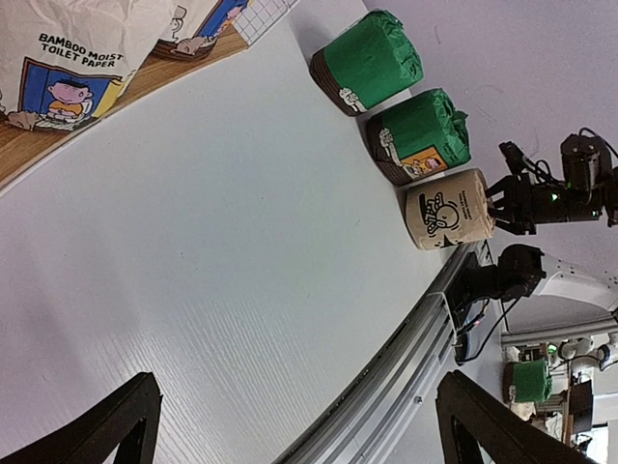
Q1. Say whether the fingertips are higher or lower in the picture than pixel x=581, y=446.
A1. The fingertips are higher in the picture.

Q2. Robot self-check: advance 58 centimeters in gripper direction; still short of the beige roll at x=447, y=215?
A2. No.

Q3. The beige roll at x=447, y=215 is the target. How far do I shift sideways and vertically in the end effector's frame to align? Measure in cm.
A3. You'd move 20.9 centimeters right and 8.4 centimeters down.

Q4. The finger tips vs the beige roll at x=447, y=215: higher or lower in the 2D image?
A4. The finger tips are lower in the 2D image.

